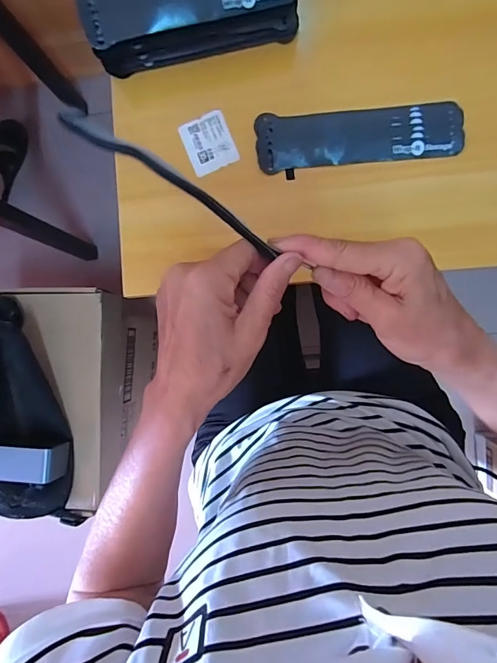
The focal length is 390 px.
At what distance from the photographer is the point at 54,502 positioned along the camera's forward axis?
55.8 cm

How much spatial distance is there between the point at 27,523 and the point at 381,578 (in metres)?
1.426

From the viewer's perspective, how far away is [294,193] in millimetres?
418

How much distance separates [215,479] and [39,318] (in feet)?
1.205

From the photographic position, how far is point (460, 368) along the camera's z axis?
22.9 centimetres

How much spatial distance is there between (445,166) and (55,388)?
582 mm

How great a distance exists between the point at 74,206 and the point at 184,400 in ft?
2.875

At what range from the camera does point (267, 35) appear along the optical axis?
0.395 m

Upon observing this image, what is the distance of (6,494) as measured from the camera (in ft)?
1.759

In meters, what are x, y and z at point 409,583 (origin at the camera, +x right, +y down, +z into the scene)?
(0.077, 0.121, 0.188)

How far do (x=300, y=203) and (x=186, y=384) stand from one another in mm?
277

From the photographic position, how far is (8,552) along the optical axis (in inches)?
48.30

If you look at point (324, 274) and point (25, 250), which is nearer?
point (324, 274)

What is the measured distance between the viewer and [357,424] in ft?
1.287

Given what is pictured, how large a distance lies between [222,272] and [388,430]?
0.871ft

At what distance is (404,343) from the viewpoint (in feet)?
0.768

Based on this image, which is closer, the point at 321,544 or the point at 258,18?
the point at 321,544

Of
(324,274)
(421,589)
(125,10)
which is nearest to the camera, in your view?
(421,589)

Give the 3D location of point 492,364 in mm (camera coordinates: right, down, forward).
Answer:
(143, 20, 230)

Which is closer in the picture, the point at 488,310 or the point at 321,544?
the point at 321,544

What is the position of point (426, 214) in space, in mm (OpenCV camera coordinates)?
(212, -139, 467)

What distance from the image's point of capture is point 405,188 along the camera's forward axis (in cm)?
45.7

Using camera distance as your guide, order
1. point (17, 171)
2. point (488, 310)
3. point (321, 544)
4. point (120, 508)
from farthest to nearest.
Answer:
1. point (488, 310)
2. point (17, 171)
3. point (120, 508)
4. point (321, 544)
